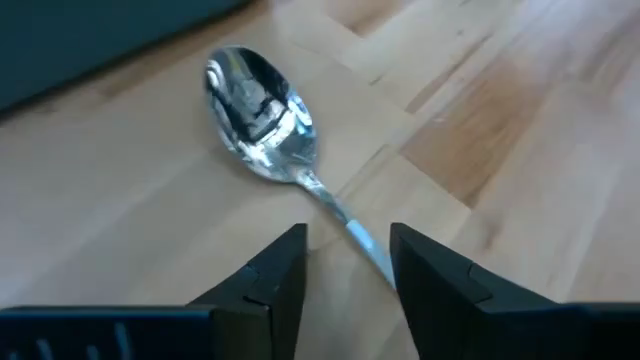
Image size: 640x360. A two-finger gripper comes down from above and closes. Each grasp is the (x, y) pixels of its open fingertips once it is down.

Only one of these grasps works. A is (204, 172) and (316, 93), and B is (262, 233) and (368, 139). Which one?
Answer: A

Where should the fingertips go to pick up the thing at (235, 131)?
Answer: [[196, 162], [317, 96]]

